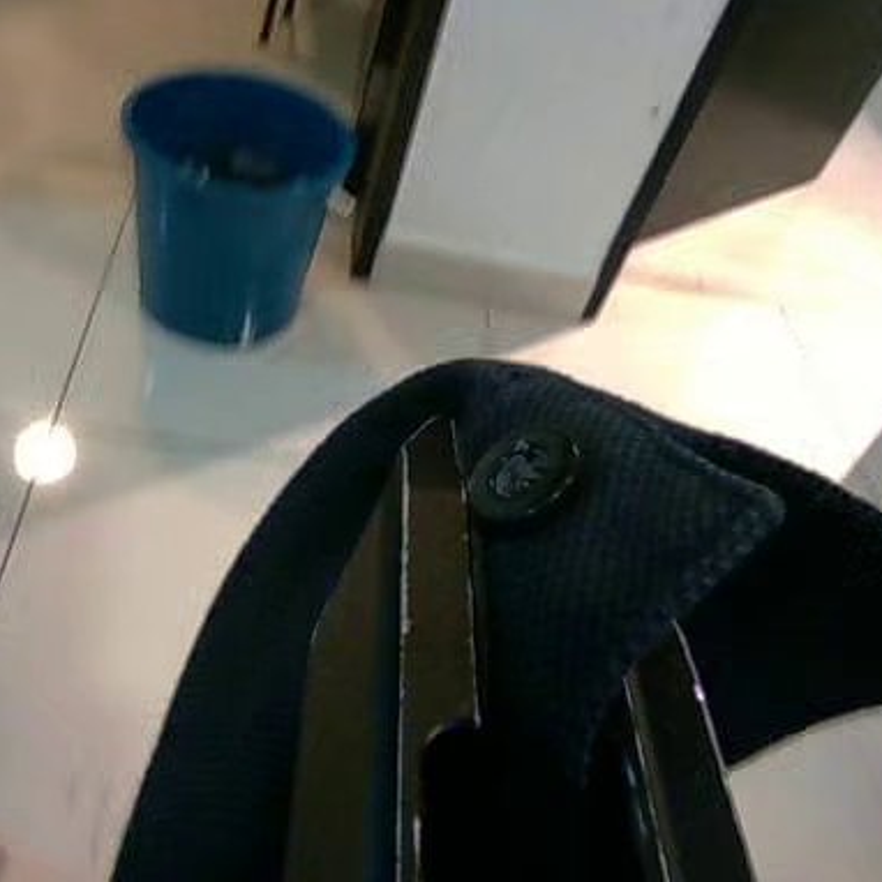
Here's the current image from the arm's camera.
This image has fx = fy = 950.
Horizontally in the image, the button is, relative to the black garment seen at x=684, y=506, to the left.
The photo shows the blue bucket seen at x=252, y=234, relative to the button, on the left.
Pushing the black garment seen at x=684, y=506 to the blue bucket seen at x=252, y=234 moves it, in depth from the camera, farther
